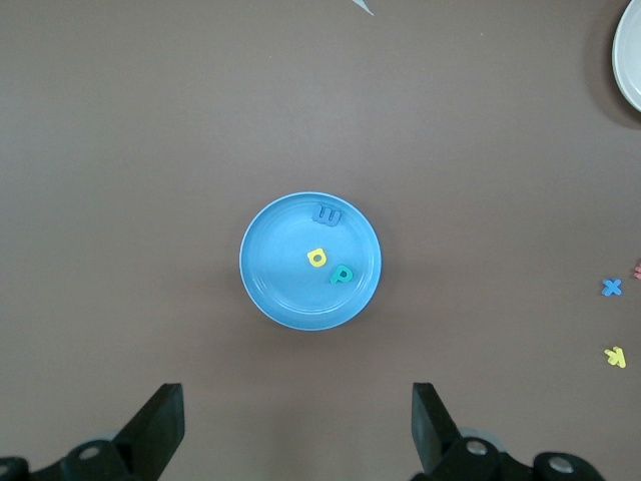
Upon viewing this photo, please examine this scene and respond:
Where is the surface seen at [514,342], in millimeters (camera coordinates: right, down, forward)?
(291, 148, 589)

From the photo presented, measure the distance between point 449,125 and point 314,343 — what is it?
0.370m

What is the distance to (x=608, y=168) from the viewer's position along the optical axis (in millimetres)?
546

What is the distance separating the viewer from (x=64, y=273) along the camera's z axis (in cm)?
57.2

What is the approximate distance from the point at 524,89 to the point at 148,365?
0.679 meters

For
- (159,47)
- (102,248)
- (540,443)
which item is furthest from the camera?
(540,443)

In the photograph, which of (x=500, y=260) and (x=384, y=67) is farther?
(x=500, y=260)

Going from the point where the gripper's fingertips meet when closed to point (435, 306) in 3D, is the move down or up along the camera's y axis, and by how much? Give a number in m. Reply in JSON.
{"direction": "down", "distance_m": 0.029}

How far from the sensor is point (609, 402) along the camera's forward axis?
1.984ft

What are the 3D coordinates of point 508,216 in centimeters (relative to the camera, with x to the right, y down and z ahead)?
(26.6, -4.0, 55.7)

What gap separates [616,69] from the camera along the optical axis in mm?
510

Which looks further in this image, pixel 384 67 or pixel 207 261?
pixel 207 261

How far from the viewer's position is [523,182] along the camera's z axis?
549 millimetres

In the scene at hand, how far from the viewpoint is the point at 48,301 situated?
1.901 feet

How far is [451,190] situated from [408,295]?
0.163m

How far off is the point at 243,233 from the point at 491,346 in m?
0.409

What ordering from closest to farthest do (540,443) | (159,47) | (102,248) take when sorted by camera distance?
(159,47)
(102,248)
(540,443)

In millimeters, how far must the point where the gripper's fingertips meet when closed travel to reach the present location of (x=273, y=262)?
405

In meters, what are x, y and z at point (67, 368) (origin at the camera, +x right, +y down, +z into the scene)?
(-0.397, 0.191, 0.597)

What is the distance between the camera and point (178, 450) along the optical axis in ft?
2.032

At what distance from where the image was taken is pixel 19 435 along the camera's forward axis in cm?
61.5

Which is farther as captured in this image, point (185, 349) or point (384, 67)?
point (185, 349)

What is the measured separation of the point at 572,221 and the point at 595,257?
6.5 cm

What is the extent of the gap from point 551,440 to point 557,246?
316mm

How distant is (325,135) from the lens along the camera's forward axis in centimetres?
53.9

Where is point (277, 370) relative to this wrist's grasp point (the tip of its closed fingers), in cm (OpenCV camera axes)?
(-6.0, 13.0, 43.2)

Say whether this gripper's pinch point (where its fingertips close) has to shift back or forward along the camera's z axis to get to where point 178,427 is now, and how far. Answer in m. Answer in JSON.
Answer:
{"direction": "back", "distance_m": 0.018}
